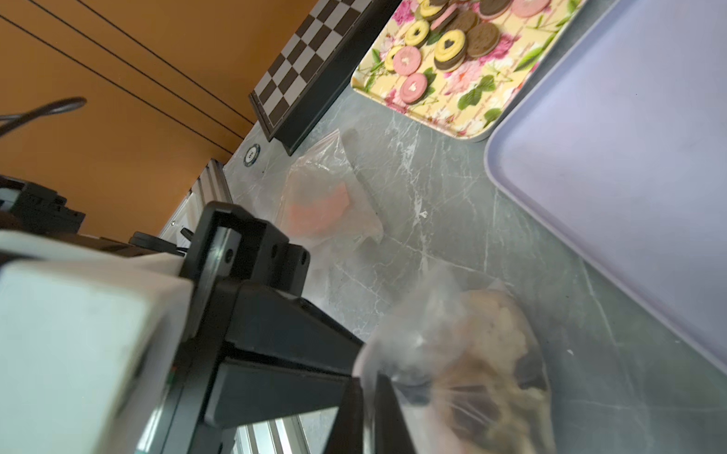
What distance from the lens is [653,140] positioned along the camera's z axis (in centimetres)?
18.4

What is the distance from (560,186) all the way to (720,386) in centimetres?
11.8

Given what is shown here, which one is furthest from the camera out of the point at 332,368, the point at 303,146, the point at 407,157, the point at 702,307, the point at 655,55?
the point at 303,146

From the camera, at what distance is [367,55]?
379 millimetres

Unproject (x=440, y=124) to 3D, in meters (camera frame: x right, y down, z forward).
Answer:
(0.073, -0.090, 0.289)

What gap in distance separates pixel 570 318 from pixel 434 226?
112 mm

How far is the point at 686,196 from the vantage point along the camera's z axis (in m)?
0.167

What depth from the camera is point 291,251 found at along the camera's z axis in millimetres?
169

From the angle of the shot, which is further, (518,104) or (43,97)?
(43,97)

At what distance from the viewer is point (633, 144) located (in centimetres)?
18.9

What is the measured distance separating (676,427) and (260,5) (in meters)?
0.659

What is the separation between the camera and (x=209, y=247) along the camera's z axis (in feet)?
0.424

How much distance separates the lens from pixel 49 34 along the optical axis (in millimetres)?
430

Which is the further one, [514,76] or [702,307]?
[514,76]

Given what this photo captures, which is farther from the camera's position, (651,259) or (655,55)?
(655,55)

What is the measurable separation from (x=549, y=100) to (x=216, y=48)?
0.528m

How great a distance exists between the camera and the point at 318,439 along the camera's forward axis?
0.234 feet

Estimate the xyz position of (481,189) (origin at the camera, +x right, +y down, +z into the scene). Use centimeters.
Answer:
(9.4, -2.8, 24.6)

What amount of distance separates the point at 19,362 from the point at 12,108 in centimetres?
64.9

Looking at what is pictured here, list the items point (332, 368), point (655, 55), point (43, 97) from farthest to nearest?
point (43, 97) > point (655, 55) > point (332, 368)

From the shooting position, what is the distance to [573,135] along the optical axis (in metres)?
0.213

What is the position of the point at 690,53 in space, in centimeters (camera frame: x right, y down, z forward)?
(20.3, -10.0, 18.6)

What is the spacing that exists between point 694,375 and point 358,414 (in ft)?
0.573
